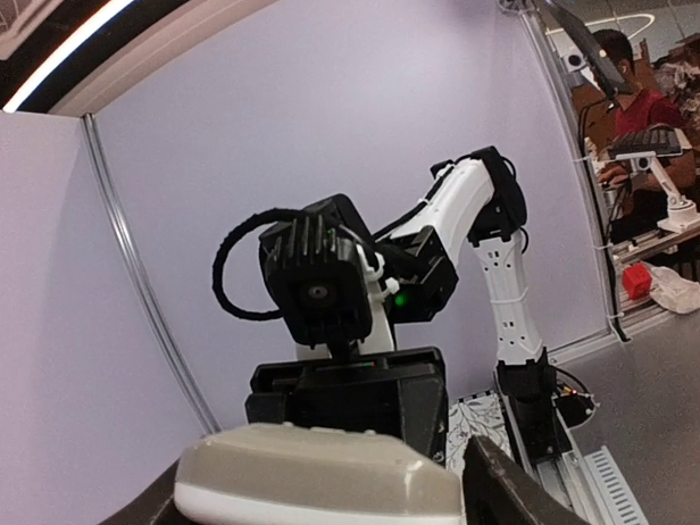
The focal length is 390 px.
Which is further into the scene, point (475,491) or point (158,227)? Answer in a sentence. Measured from the camera, the farther of point (475,491) and point (158,227) is point (158,227).
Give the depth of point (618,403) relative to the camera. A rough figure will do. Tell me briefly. Looking through the camera, point (618,403) is about 51 cm away.
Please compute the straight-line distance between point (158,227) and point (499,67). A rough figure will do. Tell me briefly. Straight-line distance, point (158,227) to point (499,67): 84 cm.
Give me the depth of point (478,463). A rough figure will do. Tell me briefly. The z-distance from the camera to point (478,463) is 8 cm.
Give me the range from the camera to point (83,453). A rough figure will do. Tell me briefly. Point (83,453) sits 56 cm from the camera.
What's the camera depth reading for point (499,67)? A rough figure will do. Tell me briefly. The picture puts point (499,67) at a depth of 66 cm.
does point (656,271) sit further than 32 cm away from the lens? yes
